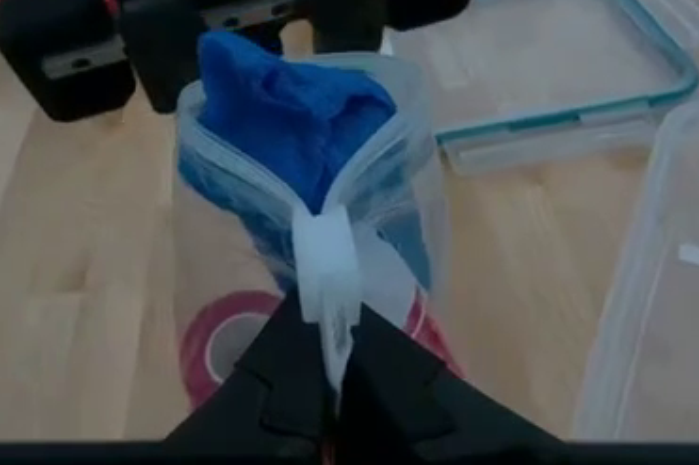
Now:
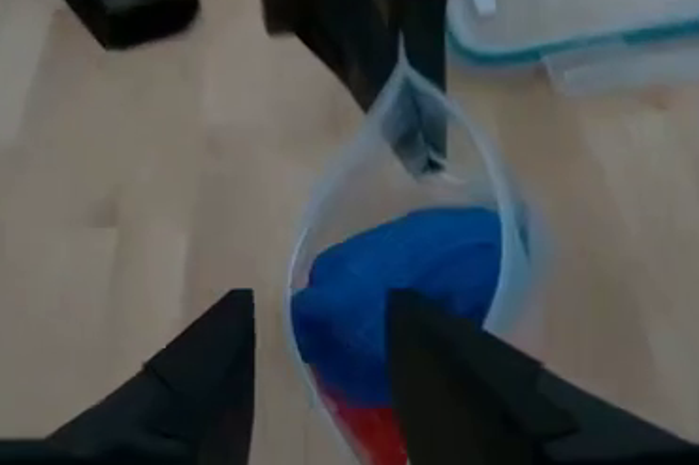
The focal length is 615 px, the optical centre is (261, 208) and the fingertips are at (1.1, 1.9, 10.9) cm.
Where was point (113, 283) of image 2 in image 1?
[77, 342]
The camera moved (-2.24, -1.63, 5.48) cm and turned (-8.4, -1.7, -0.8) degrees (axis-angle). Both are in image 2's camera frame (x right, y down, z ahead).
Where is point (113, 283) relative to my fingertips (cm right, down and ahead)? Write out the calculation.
Same point in image 1: (77, 342)
Lens distortion: small
Corrected for the turn = (77, 342) rotated by (8.4, 1.7, 0.8) degrees = (99, 247)
Disparity in y = 247 − 283 = -36 px
Pixels from centre = 247 − 208 = 39 px
Depth = (focal length × move down − pixels from centre × move ahead) / disparity = (615 × (-1.63) − 39 × 5.48) / (-36) = (-1002.45 − 213.72) / (-36) = -1216.17 / (-36) = 33.8 cm
Right of the camera = (x − centre x) × depth / focal length = (113 − 261) × 33.8 / 615 = -8.1 cm
Down from the camera = (y − centre y) × depth / focal length = (283 − 208) × 33.8 / 615 = 4.1 cm
From the fingertips = (right, down, depth) − fingertips = (-8.1, 4.1, 33.8) − (1.1, 1.9, 10.9) = (-9.2, 2.2, 22.9) cm
Between the fingers? no
